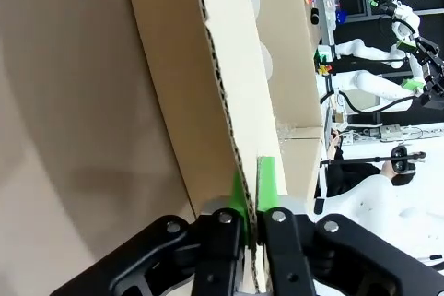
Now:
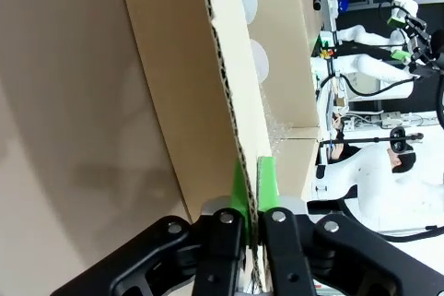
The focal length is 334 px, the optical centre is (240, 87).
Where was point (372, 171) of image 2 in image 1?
[375, 206]
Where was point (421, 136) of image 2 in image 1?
[423, 154]
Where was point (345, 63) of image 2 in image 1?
[345, 80]
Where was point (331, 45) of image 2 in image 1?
[329, 60]
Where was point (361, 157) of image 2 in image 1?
[363, 190]
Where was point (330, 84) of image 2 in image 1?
[328, 101]
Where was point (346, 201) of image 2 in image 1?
hidden
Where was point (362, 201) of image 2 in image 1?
hidden
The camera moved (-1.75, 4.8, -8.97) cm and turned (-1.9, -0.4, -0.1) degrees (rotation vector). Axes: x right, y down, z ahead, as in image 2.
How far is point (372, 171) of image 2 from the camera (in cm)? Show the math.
Match in image 1: (375, 206)
Lens distortion: too large to triangulate
Depth by eye ~ 93.5 cm
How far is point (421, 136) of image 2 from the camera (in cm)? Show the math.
Match in image 1: (423, 154)
Lens distortion: too large to triangulate
Depth by eye ~ 189.5 cm
